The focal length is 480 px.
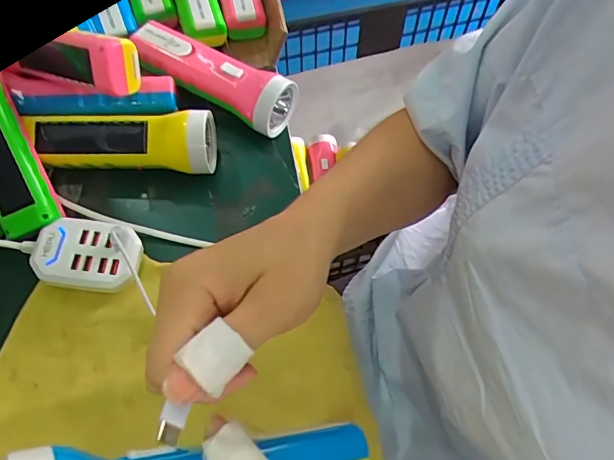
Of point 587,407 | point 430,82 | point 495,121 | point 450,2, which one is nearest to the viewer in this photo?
point 587,407

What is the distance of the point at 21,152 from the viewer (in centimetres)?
37.0

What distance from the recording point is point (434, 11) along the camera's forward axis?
0.886 m

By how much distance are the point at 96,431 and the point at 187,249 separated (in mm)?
148

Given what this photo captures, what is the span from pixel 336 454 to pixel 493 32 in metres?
0.275

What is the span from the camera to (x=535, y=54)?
9.96 inches

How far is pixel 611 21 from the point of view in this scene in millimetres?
219

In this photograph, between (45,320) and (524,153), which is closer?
(524,153)

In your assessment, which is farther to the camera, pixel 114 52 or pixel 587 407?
pixel 114 52

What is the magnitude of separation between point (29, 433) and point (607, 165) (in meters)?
0.373

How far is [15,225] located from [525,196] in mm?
358

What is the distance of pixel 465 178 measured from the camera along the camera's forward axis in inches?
12.16

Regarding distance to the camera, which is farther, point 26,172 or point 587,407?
point 26,172

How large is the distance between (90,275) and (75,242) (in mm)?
29

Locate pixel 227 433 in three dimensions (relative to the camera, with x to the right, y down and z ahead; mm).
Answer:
(-33, 85, 199)

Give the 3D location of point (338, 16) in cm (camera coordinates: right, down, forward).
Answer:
(5.6, -37.7, 83.9)

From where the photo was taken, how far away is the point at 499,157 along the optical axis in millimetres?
272

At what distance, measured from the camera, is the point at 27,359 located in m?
0.349

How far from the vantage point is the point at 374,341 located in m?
0.480

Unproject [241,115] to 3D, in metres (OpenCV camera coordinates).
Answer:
(-0.061, -0.105, 0.440)

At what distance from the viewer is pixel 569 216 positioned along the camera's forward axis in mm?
216

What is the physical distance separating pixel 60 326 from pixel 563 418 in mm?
337

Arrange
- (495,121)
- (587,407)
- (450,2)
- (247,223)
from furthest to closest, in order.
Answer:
(450,2)
(247,223)
(495,121)
(587,407)
